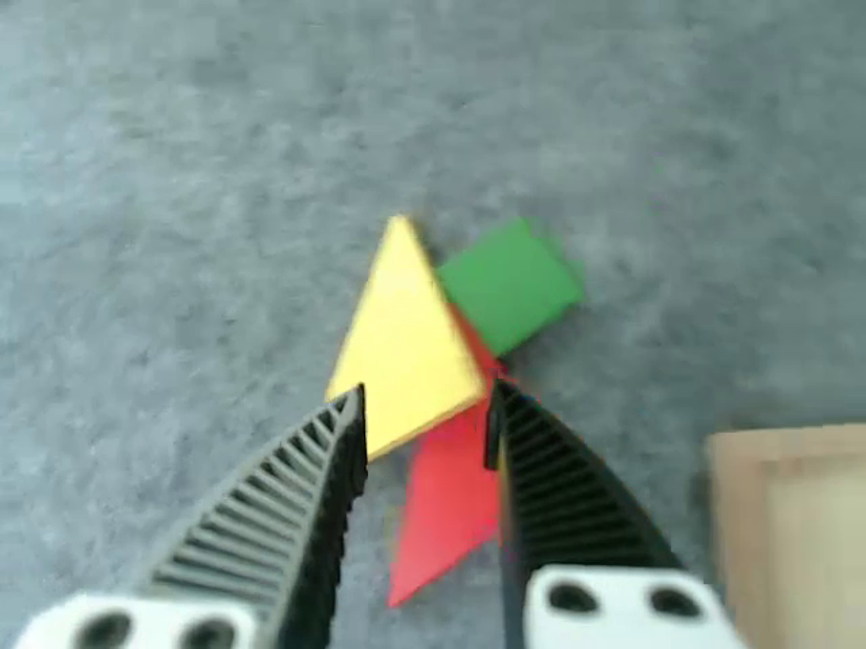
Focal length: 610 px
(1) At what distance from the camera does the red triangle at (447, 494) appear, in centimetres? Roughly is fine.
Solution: ~18cm
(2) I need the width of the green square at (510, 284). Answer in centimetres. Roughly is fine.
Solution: ~4cm
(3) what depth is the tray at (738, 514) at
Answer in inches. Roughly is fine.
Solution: ~7in
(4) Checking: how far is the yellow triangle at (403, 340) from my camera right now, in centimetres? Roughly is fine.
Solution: ~19cm
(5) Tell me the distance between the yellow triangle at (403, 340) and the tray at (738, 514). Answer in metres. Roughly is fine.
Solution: ~0.11m
